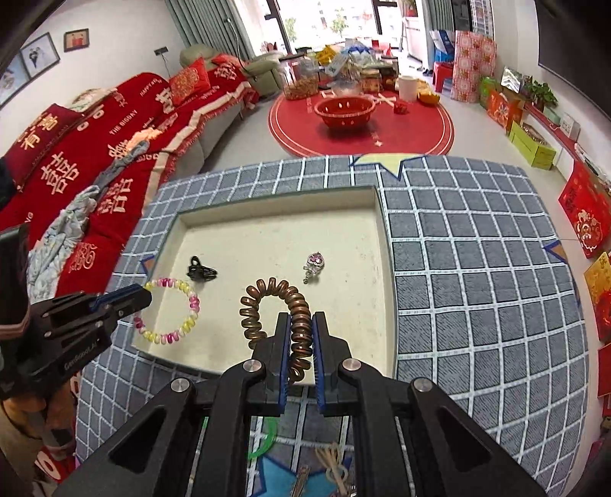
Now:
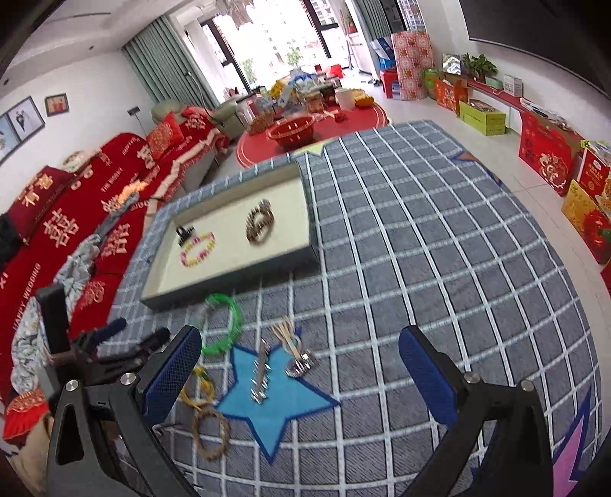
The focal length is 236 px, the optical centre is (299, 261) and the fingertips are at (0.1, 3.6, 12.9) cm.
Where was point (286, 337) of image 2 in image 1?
[331, 465]
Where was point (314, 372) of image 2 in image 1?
out of view
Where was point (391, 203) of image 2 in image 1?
[486, 307]
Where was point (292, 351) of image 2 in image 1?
[336, 481]
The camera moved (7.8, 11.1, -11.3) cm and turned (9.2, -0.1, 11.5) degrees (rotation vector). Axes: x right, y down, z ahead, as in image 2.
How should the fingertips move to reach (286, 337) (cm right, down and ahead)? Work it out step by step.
Same point in image 1: (331, 465)
Lens distortion: too large to triangulate
Depth by eye ≈ 22.6 cm
Right of the camera ≈ -1.2 cm
Down from the camera ≈ 7.6 cm
Offset = (right, down, depth) - fingertips = (-1.2, 7.6, 22.6) - (0.1, 3.6, 12.9) = (-1.3, 4.0, 9.7) cm
Between the fingers? no
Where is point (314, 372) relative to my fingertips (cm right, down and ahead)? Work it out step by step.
Same point in image 1: out of view, so can't triangulate
Depth by eye ≈ 19.7 cm
Right of the camera ≈ 1.4 cm
Down from the camera ≈ 10.1 cm
Offset = (right, down, depth) - fingertips = (1.4, 10.1, 19.7) - (0.1, 3.6, 12.9) = (1.3, 6.5, 6.8) cm
Between the fingers? no
